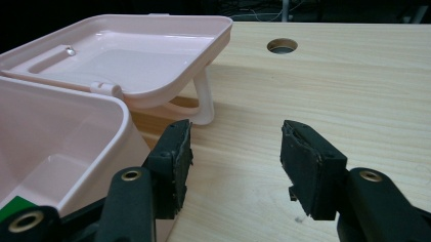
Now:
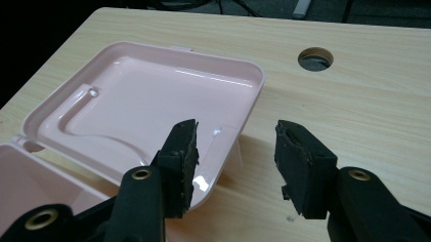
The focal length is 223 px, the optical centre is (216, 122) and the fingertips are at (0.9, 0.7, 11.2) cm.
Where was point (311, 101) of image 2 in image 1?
[279, 74]
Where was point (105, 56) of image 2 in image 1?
[88, 26]
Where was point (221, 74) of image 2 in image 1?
[194, 33]
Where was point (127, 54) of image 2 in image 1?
[109, 28]
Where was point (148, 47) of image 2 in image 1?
[130, 17]
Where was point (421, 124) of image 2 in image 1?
[375, 84]
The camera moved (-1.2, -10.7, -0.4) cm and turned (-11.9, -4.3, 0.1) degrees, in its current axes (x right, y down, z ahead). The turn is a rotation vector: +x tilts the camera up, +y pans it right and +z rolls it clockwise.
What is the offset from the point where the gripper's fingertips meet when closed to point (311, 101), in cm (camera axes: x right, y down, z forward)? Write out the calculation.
Same point in image 1: (279, 74)
Lens distortion: small
Without the rotation = (279, 74) rotated by (11.9, 4.3, -0.1) degrees = (303, 20)
Shift in y = 20 - 101 = -81 px
Pixels from centre = 20 - 122 = -102 px
Depth = (focal length * move down - pixels from centre * move ahead) / shift = (223 * (-10.7) - (-102) * (-0.4)) / (-81) = (-2386.1 - 40.8) / (-81) = -2426.9 / (-81) = 30.0 cm
Right of the camera = (x - centre x) * depth / focal length = (311 - 216) * 30.0 / 223 = 12.8 cm
Down from the camera = (y - centre y) * depth / focal length = (101 - 122) * 30.0 / 223 = -2.8 cm
From the fingertips = (right, down, depth) - fingertips = (12.8, -2.8, 30.0) - (0.9, 0.7, 11.2) = (11.9, -3.5, 18.8) cm
If I closed now, would that point be between the fingertips? no
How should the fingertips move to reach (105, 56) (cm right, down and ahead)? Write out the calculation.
Same point in image 1: (88, 26)
Lens distortion: small
Without the rotation = (88, 26) rotated by (11.9, 4.3, -0.1) degrees = (96, -29)
Shift in y = -29 - 56 = -85 px
Pixels from centre = -29 - 122 = -151 px
Depth = (focal length * move down - pixels from centre * move ahead) / shift = (223 * (-10.7) - (-151) * (-0.4)) / (-85) = (-2386.1 - 60.4) / (-85) = -2446.5 / (-85) = 28.8 cm
Right of the camera = (x - centre x) * depth / focal length = (105 - 216) * 28.8 / 223 = -14.3 cm
Down from the camera = (y - centre y) * depth / focal length = (56 - 122) * 28.8 / 223 = -8.5 cm
From the fingertips = (right, down, depth) - fingertips = (-14.3, -8.5, 28.8) - (0.9, 0.7, 11.2) = (-15.2, -9.2, 17.6) cm
If I closed now, would that point be between the fingertips? no
